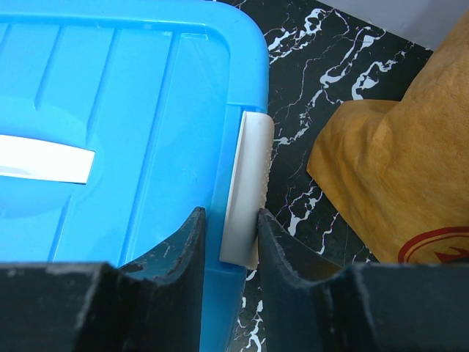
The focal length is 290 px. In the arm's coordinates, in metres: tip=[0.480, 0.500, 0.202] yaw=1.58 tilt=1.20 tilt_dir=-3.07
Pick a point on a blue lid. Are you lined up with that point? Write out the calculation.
Blue lid: at (145, 84)
Spot straight below the gripper: (233, 216)
Offset right in the image ~ -0.055 m
Offset up in the image ~ 0.084 m
Image right, in the arm's axes = (cos(yaw), sin(yaw)) = (cos(1.58), sin(1.58)) = (-0.009, 1.000)
Image up, in the arm's axes = (-sin(yaw), cos(yaw)) = (-1.000, -0.009)
Move = offset right * image right + offset up * image up = -0.055 * (-0.009, 1.000) + 0.084 * (-1.000, -0.009) = (-0.084, -0.056) m
Goal = tip + move = (0.480, 0.500) + (-0.084, -0.056) = (0.396, 0.444) m
Distance to move = sqrt((-0.084)**2 + (-0.056)**2) = 0.101 m
Lined up (within 0.02 m)? 0.101 >= 0.02, so no
